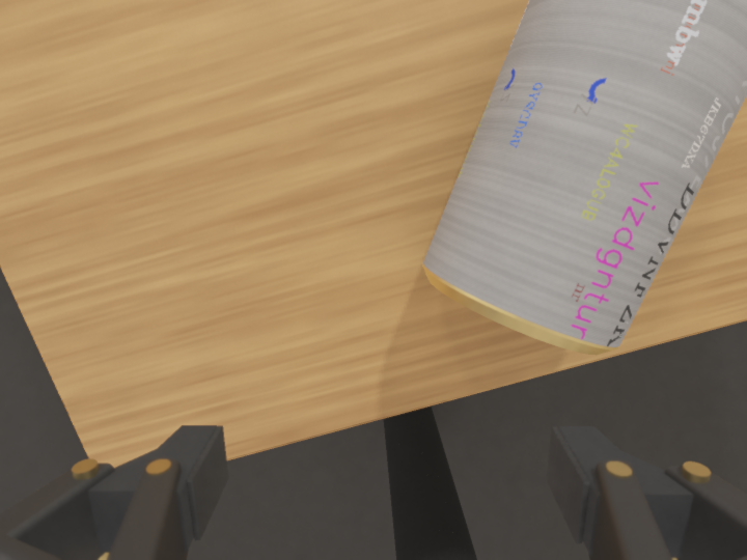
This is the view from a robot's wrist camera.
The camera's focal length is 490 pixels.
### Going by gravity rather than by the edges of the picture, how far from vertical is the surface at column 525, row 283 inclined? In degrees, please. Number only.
69

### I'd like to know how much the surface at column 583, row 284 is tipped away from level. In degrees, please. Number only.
1

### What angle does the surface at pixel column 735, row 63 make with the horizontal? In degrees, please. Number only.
24

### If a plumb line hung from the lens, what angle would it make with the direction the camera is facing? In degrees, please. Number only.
13

